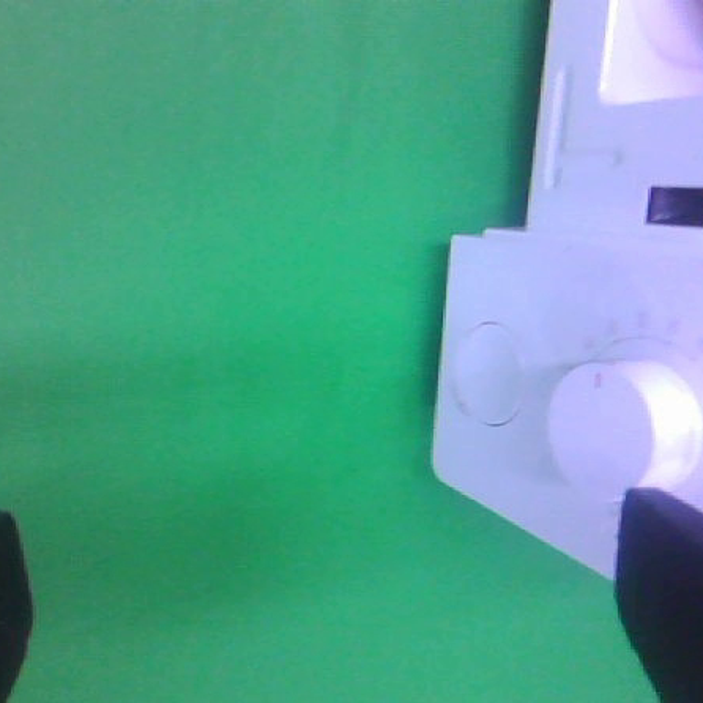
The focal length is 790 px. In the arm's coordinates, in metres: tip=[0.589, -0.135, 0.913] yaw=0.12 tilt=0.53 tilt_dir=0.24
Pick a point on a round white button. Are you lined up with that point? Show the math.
Round white button: at (492, 374)
Going straight down, the gripper lands at: (67, 333)
Offset right in the picture ≈ 0.120 m
Offset up in the picture ≈ -0.016 m
Picture right, in the arm's axes = (cos(yaw), sin(yaw)) = (cos(0.12), sin(0.12)) = (0.993, 0.120)
Picture up, in the arm's axes = (-sin(yaw), cos(yaw)) = (-0.120, 0.993)
Move = offset right * picture right + offset up * picture up = 0.120 * (0.993, 0.120) + (-0.016) * (-0.120, 0.993) = (0.121, -0.001) m
Target = tip + move = (0.589, -0.135) + (0.121, -0.001) = (0.710, -0.136) m
Distance to move = sqrt(0.121^2 + (-0.001)^2) = 0.121 m
Lined up (within 0.02 m)? 0.121 >= 0.02, so no
